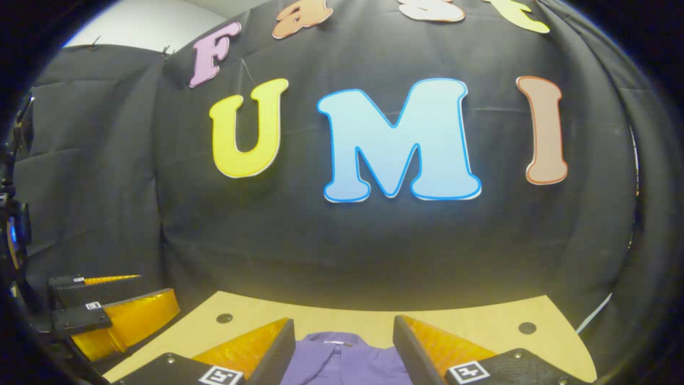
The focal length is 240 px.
The image puts the point at (194, 178) at a depth of 69 centimetres.
From where the picture was taken, the point at (351, 354) is about 37 centimetres away.
The point at (337, 237) sits 55 centimetres from the camera.
From the lens, the point at (477, 302) is about 48 centimetres away.
The point at (224, 120) sits deeper in the scene than the point at (189, 340), by 23 centimetres.
The point at (304, 95) sits 55 centimetres from the camera.
The point at (477, 302) and the point at (351, 354) sit about 37 centimetres from each other.
